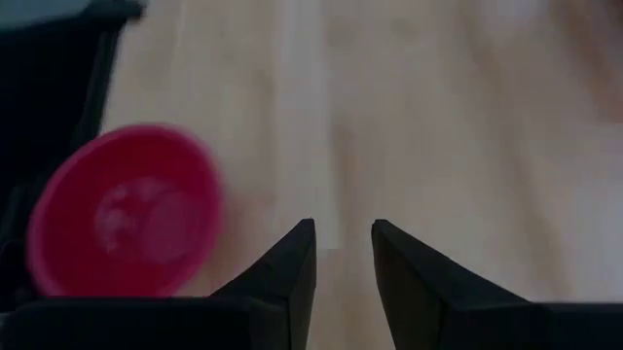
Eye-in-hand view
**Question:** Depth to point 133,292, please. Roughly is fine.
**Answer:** 18 centimeters

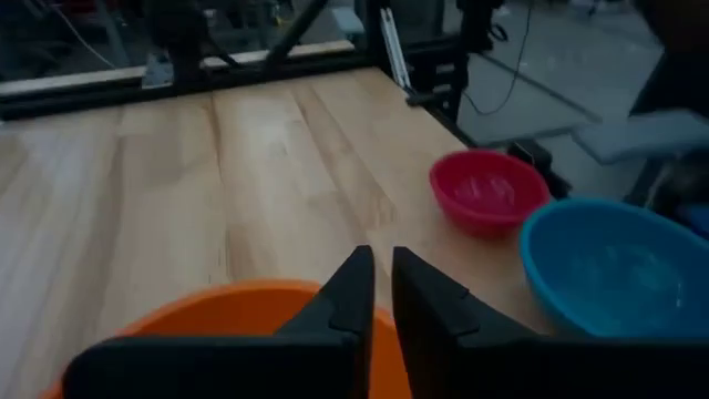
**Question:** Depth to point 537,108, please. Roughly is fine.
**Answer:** 251 centimeters

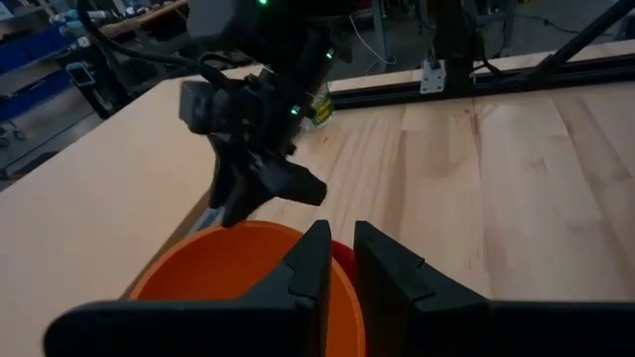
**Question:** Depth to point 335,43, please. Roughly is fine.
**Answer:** 29 centimeters

